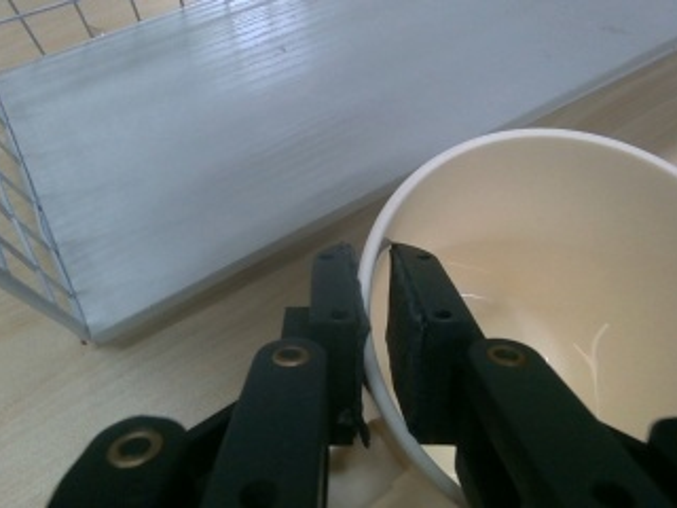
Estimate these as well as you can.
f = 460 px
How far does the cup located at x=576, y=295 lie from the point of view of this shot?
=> 174 mm
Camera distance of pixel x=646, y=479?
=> 49 mm
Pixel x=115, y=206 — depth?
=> 189 mm
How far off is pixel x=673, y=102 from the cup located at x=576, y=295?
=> 161 mm
